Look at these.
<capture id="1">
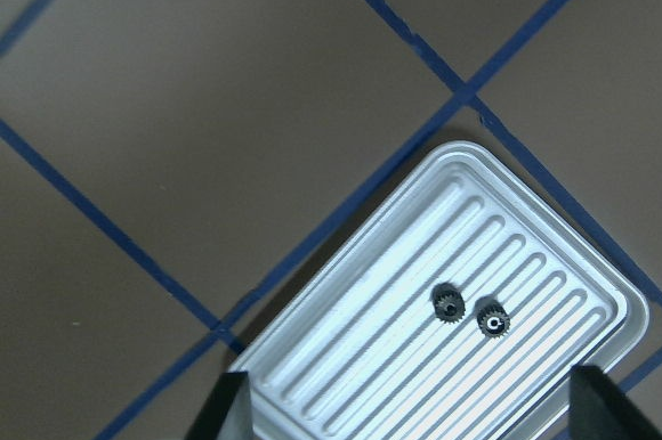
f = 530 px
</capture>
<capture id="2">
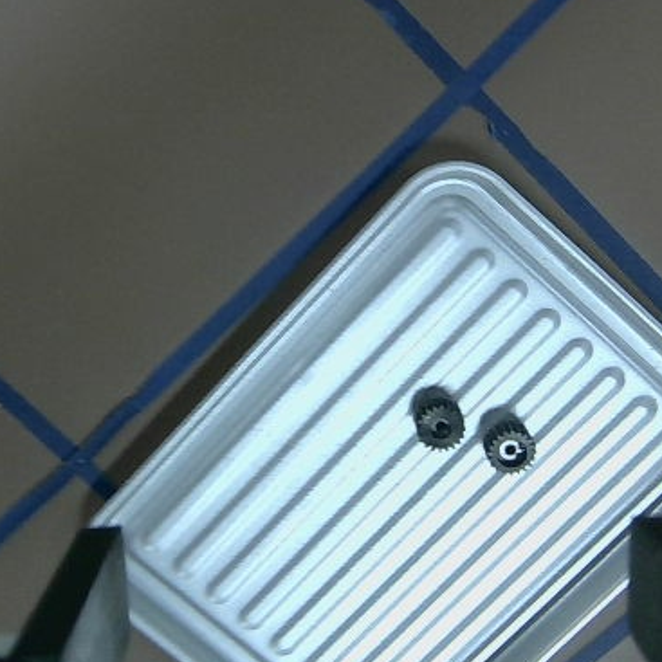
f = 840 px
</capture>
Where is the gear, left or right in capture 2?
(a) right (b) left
(a)
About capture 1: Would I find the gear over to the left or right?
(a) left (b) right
(b)
